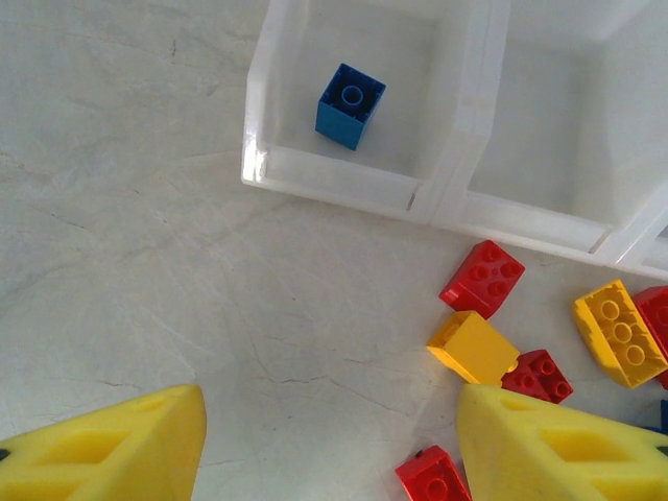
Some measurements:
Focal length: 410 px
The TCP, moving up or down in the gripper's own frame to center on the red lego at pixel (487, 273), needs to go 0.056 m down.
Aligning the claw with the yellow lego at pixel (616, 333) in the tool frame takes 0.194 m to the right and 0.097 m down.
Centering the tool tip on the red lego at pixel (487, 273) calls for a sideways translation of 0.103 m to the right.
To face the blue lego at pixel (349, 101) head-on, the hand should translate 0.013 m to the right and 0.044 m up.
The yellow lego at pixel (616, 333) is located 0.265 m from the end effector's fingertips.
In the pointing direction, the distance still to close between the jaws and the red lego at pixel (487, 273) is 0.162 m.
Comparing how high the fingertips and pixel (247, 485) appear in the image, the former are higher.
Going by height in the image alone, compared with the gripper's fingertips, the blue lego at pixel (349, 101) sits higher.
